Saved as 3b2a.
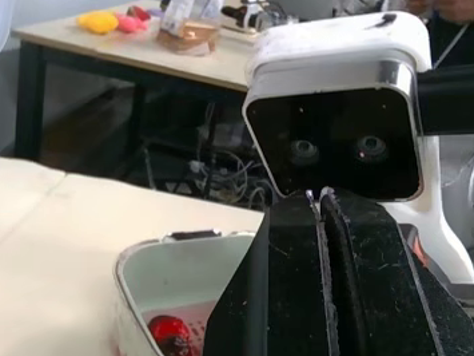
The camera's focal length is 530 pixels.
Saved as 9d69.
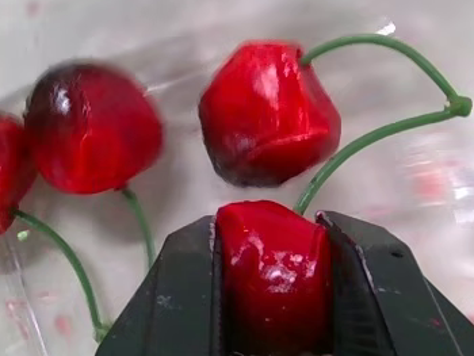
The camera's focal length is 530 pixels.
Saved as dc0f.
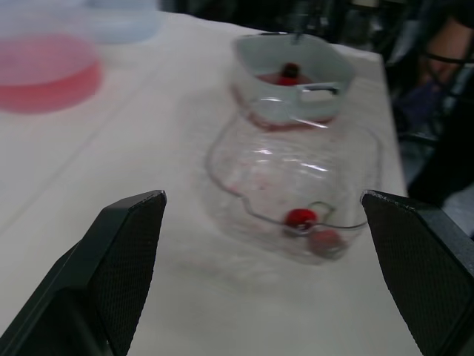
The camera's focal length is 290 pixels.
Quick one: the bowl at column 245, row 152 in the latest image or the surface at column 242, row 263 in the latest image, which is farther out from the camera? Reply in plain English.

Of the surface at column 242, row 263 in the latest image and the bowl at column 245, row 152 in the latest image, the one sitting further away is the bowl at column 245, row 152 in the latest image.

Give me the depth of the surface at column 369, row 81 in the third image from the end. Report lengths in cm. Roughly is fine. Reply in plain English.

The z-distance from the camera to the surface at column 369, row 81 in the third image from the end is 12 cm.

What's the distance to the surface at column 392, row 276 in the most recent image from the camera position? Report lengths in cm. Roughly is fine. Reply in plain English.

The z-distance from the camera to the surface at column 392, row 276 in the most recent image is 8 cm.

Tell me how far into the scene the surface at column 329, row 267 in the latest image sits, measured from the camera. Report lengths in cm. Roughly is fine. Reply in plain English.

The camera is separated from the surface at column 329, row 267 in the latest image by 27 cm.

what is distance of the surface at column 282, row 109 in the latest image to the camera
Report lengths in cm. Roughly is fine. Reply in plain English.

The surface at column 282, row 109 in the latest image is at a depth of 38 cm.

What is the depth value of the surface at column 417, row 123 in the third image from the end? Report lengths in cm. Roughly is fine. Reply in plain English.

In camera coordinates, the surface at column 417, row 123 in the third image from the end has a depth of 13 cm.

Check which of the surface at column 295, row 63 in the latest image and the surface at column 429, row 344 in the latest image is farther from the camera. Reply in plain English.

Ranking the surface at column 295, row 63 in the latest image and the surface at column 429, row 344 in the latest image by depth, the farther comes out as the surface at column 295, row 63 in the latest image.

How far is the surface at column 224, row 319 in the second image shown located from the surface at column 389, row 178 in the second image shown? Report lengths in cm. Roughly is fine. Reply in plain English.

Going straight from the surface at column 224, row 319 in the second image shown to the surface at column 389, row 178 in the second image shown covers 8 cm.

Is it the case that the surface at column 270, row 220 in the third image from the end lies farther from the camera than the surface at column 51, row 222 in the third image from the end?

no

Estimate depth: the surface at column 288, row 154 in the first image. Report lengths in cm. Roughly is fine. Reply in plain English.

The depth of the surface at column 288, row 154 in the first image is 14 cm.

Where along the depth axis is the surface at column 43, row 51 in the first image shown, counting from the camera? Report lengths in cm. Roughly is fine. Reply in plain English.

The image puts the surface at column 43, row 51 in the first image shown at a depth of 128 cm.

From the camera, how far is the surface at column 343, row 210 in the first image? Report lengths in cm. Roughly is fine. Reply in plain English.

The surface at column 343, row 210 in the first image appears at a camera distance of 8 cm.

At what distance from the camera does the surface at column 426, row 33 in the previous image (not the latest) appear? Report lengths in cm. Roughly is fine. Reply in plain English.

The surface at column 426, row 33 in the previous image (not the latest) appears at a camera distance of 14 cm.

